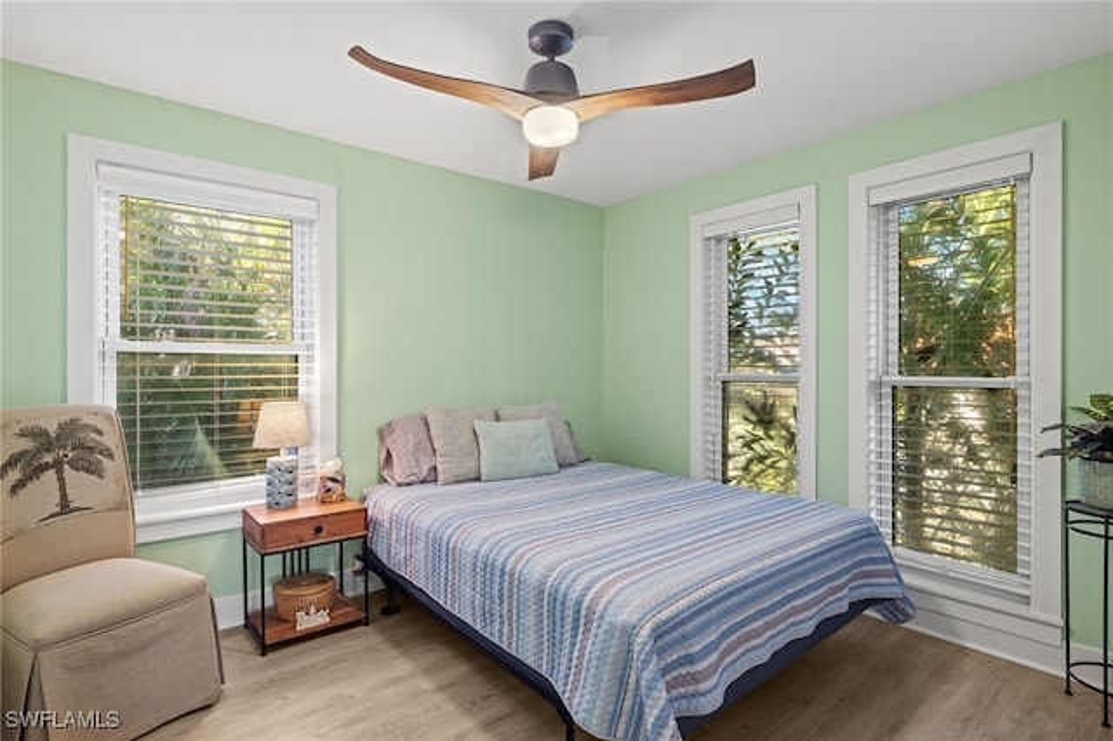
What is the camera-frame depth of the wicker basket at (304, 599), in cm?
286.1
